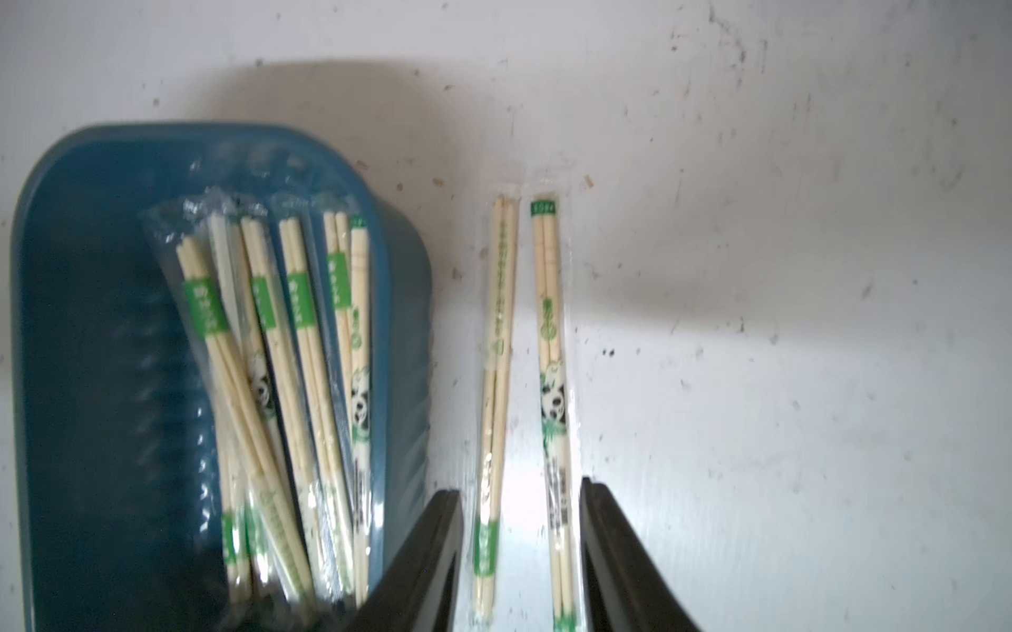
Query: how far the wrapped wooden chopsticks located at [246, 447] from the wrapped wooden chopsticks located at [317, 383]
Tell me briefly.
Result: Best guess: 5.2cm.
